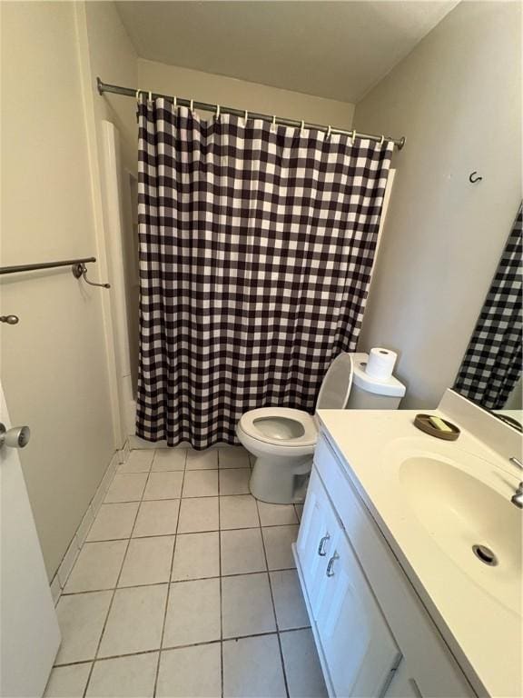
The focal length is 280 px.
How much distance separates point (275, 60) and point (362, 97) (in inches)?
25.9

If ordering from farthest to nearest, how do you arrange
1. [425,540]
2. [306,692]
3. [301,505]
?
[301,505] > [306,692] > [425,540]

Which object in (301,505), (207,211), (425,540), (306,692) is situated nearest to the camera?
(425,540)

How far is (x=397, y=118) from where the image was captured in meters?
1.50

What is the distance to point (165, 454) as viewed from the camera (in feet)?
6.13

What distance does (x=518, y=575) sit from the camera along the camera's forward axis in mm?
641

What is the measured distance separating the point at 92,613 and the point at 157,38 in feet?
8.91

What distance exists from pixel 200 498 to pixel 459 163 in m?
2.03

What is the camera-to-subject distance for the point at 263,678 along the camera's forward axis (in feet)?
3.08

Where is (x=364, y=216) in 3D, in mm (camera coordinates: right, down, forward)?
(557, -714, 1494)

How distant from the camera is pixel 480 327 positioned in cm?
99

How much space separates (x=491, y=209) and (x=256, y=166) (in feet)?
3.24

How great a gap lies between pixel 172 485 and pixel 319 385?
42.6 inches

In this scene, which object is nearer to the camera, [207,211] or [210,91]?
[207,211]

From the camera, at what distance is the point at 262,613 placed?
1106mm

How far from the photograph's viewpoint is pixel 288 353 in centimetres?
172

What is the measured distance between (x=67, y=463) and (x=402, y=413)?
1.36 metres

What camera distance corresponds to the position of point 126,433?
1.80 metres

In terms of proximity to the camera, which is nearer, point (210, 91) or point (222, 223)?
point (222, 223)

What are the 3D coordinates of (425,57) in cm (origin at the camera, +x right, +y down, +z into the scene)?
(77, -137, 130)

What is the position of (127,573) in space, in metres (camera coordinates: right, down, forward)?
(-0.58, 0.97, 1.19)

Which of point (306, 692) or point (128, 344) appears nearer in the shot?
point (306, 692)

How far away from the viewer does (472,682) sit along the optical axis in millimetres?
408
